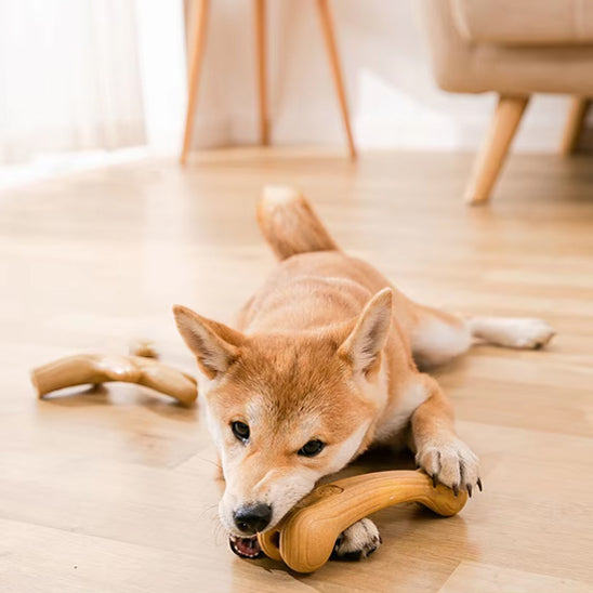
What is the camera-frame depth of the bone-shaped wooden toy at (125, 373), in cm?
119.9
